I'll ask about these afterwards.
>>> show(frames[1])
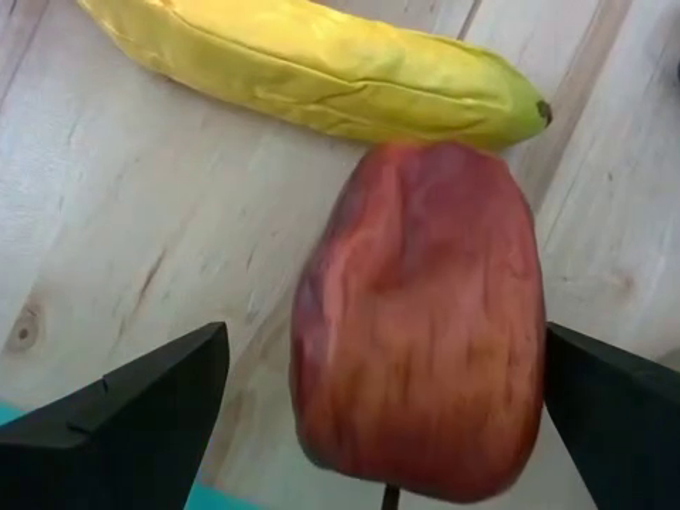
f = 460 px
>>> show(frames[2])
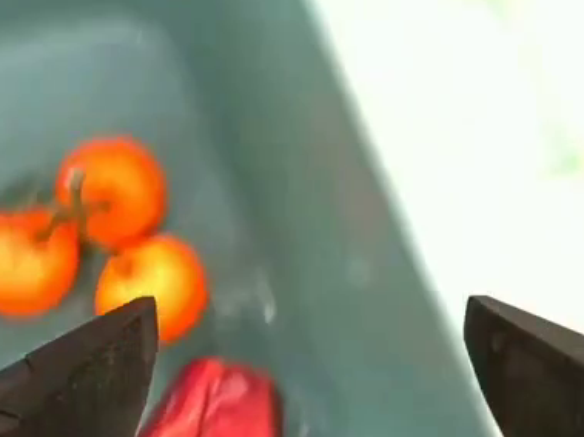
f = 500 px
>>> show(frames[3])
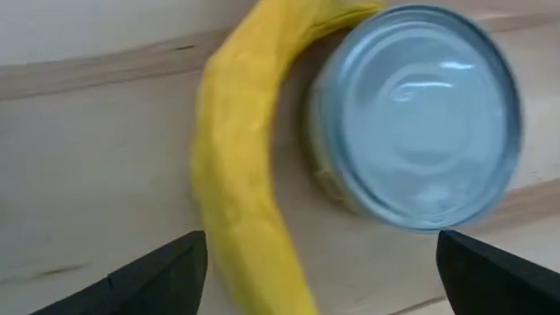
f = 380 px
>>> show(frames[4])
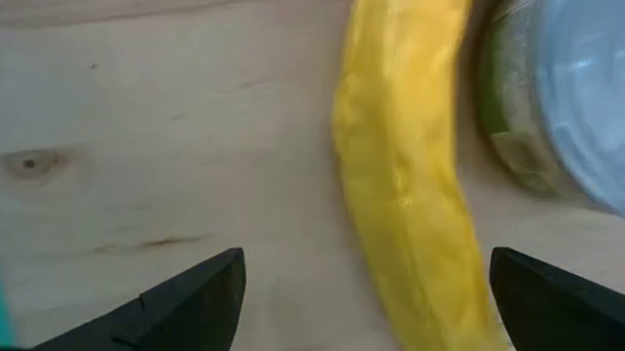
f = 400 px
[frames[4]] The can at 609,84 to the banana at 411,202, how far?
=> 60 millimeters
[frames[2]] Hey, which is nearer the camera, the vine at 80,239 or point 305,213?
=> point 305,213
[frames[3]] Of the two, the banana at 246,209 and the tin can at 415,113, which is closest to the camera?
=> the banana
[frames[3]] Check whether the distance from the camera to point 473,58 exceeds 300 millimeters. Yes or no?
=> no
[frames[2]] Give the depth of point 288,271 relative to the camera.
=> 216 millimeters
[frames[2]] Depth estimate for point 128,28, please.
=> 232 millimeters
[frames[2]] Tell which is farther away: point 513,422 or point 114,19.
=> point 114,19
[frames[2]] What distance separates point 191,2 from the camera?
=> 200 millimeters
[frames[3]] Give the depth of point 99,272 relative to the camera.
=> 139 millimeters
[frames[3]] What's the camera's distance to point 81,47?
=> 143 millimeters
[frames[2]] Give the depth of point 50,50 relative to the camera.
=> 223 millimeters
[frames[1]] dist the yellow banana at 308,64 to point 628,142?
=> 104 millimeters
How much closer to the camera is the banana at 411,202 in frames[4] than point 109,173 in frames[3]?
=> 52 millimeters
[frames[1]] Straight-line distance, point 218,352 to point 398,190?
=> 52 millimeters
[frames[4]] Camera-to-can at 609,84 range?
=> 97 millimeters
